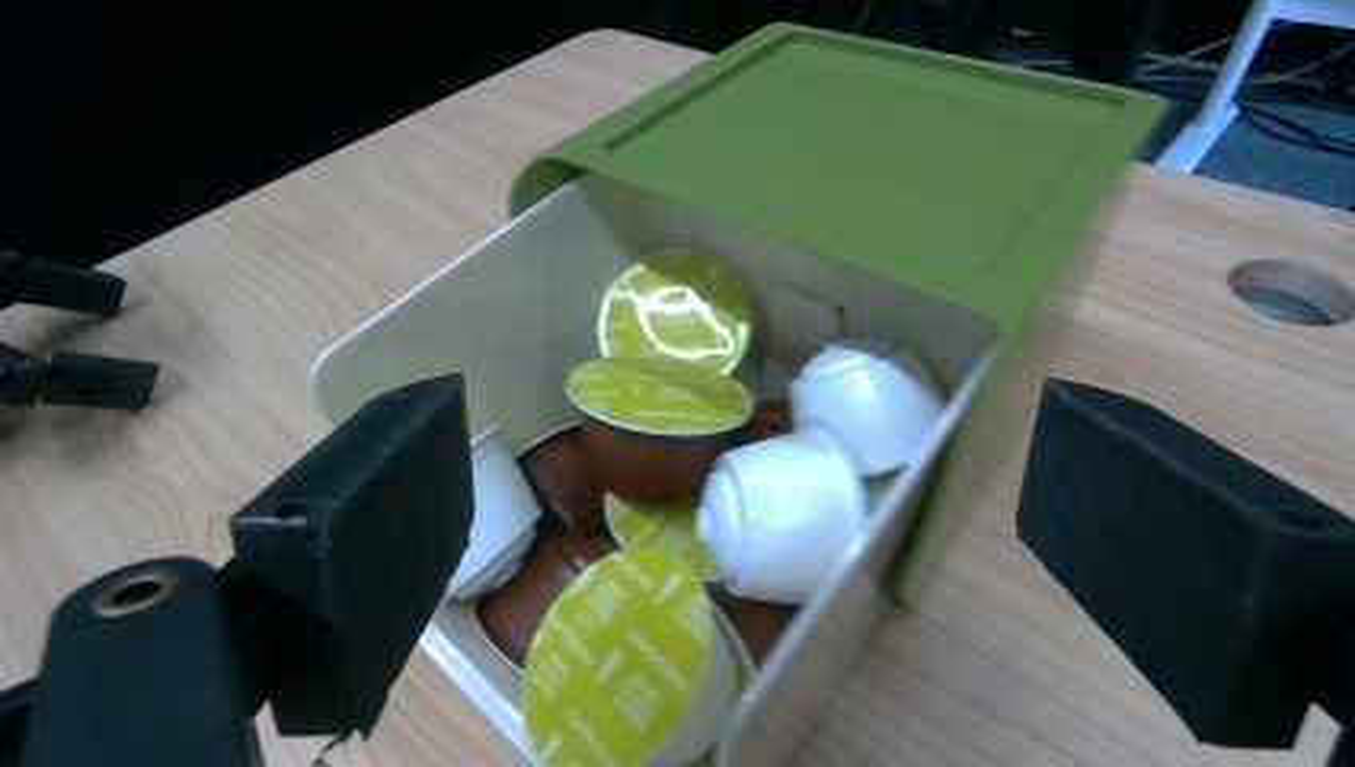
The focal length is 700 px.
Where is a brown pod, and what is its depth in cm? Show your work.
Pixel: (509, 608)
Edges: (492, 642), (579, 535)
Size in the image = √((579 − 492)² + (642 − 535)²) = 138 px
Actual size ≈ 3.7 cm
Distance from the camera = focal length × actual size / size in the image = 700 × 3.7 / 138 = 18.8 cm
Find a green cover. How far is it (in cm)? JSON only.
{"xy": [925, 161], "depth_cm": 19.4}
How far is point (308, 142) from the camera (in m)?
0.78
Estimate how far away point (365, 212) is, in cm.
44.5
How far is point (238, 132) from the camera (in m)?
0.70
